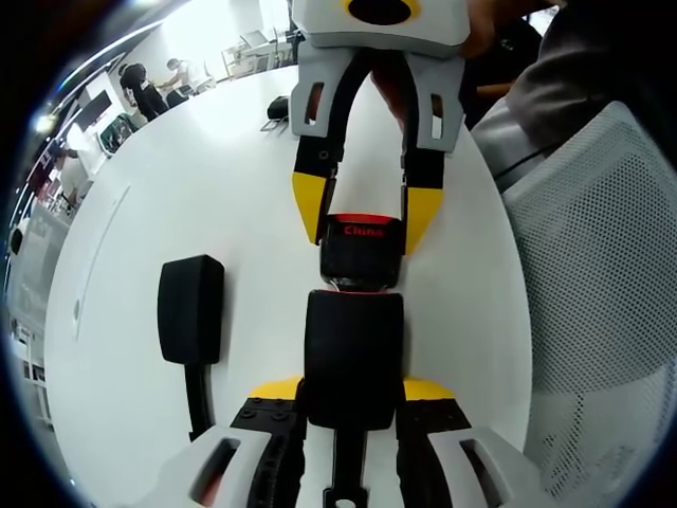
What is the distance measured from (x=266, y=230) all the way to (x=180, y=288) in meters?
0.081

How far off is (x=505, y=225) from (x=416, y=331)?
0.128 metres

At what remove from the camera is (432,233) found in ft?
0.530

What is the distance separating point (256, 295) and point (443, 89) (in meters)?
0.180

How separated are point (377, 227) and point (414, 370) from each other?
0.092 meters

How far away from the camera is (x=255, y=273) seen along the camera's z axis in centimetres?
15.5

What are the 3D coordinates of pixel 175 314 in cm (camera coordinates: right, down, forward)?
(-11.5, 3.1, 11.5)

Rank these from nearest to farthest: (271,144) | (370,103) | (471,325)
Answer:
(471,325), (271,144), (370,103)

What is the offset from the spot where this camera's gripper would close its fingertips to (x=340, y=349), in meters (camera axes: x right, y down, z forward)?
(-0.007, -0.020, -0.014)

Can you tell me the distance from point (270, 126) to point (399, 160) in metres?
0.175

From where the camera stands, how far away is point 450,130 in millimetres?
101

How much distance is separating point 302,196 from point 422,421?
12.8cm

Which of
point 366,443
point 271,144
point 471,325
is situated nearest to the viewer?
point 366,443

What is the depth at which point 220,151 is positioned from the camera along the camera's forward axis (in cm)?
22.5

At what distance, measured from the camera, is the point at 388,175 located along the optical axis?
0.187m

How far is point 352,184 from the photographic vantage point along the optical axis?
0.183 metres

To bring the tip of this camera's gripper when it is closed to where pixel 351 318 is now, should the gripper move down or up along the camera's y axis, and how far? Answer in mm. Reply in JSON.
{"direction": "up", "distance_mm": 34}

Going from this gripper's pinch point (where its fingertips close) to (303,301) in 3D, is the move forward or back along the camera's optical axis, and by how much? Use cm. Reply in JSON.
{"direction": "forward", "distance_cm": 3.0}

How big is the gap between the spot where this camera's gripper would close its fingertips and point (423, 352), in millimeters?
46

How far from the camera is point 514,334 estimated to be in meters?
0.127

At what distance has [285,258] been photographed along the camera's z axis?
0.159m

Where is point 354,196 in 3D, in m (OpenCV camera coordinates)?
(0.006, -0.059, 0.178)

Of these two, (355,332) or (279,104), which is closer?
(355,332)

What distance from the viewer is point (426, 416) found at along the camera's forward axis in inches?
2.52

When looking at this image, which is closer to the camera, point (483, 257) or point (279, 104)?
point (483, 257)

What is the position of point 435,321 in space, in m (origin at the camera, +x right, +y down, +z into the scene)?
(0.057, 0.035, 0.136)

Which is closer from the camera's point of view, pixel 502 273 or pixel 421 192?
pixel 421 192
